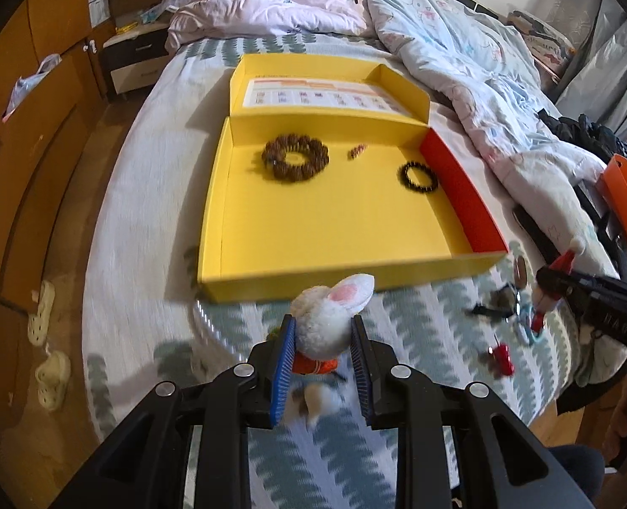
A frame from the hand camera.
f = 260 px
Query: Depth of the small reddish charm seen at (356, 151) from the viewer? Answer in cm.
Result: 37.0 cm
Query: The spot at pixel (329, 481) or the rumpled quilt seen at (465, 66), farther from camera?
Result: the rumpled quilt seen at (465, 66)
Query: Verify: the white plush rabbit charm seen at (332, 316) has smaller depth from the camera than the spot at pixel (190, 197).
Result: yes
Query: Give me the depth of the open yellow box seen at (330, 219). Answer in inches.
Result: 12.1 in
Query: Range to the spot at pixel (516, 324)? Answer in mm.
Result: 279 mm
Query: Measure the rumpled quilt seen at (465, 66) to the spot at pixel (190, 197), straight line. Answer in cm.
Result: 101.8 cm
